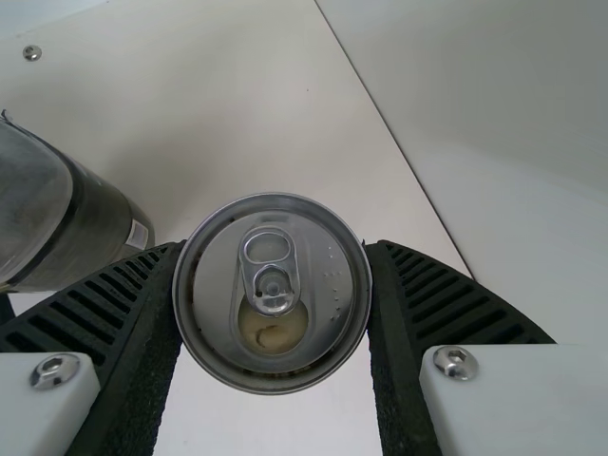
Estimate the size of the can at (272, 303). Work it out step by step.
Actual size ≈ 5.2 cm
Edge pixels: (272, 193), (272, 393)
Size in pixels = 393 − 193 = 200 px
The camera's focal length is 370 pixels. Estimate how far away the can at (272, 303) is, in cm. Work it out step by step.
Depth = focal length × actual size / size in pixels = 370 × 5.2 / 200 = 9.6 cm
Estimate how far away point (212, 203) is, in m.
0.271
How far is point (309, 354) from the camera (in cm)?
9.4
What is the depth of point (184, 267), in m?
0.099
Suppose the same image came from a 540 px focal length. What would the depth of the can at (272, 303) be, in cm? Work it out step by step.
Depth = focal length × actual size / size in pixels = 540 × 5.2 / 200 = 14.0 cm
